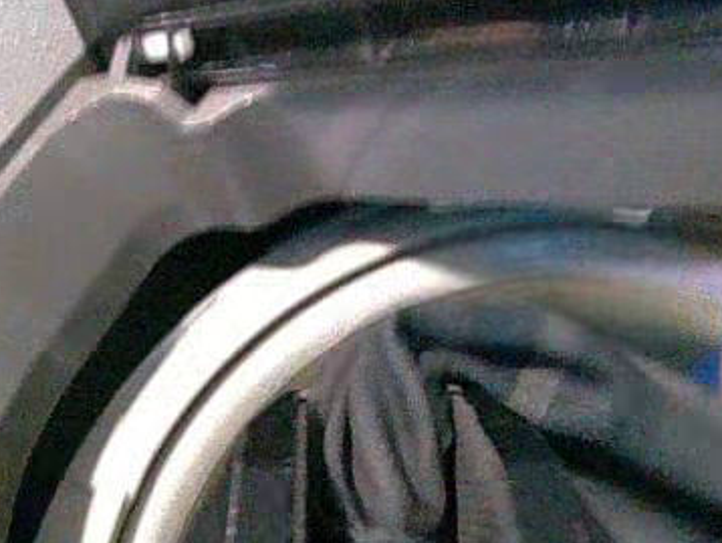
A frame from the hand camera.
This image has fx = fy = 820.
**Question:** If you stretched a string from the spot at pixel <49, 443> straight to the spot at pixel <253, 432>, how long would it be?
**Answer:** 32.3 cm.

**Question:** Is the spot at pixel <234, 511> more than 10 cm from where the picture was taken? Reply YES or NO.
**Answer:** NO.

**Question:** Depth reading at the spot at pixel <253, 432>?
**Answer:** 9.3 cm.

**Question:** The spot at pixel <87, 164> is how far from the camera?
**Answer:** 37.7 cm.

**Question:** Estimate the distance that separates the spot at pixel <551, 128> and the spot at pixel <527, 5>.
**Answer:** 4.4 cm.

